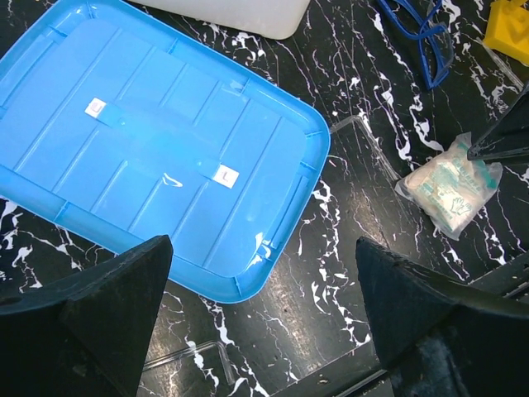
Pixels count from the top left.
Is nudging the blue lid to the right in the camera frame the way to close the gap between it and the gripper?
yes
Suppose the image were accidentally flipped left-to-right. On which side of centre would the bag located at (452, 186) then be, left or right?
left
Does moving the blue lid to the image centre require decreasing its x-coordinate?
no
